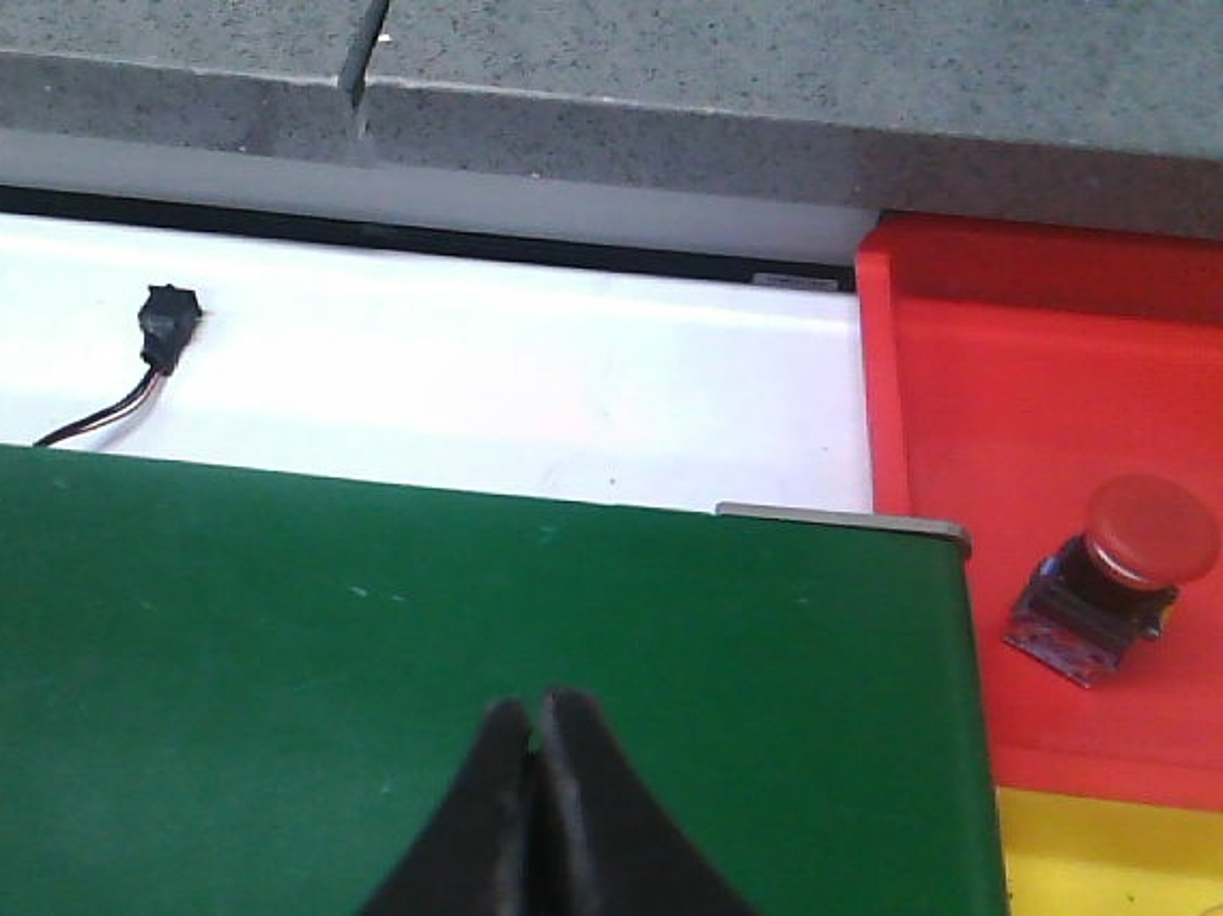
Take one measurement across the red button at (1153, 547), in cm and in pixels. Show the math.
Physical span ≈ 3.6 cm
Edge pixels: (1153, 476), (1153, 588)
Span in pixels = 588 - 476 = 112 px
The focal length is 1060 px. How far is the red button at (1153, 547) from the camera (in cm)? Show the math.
Depth = focal length * physical span / span in pixels = 1060 * 3.6 / 112 = 34.1 cm
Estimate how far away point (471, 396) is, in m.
0.449
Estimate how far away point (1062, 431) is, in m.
0.442
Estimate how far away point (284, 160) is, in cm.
45.3
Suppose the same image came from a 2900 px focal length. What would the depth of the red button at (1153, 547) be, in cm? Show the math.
Depth = focal length * physical span / span in pixels = 2900 * 3.6 / 112 = 93.2 cm
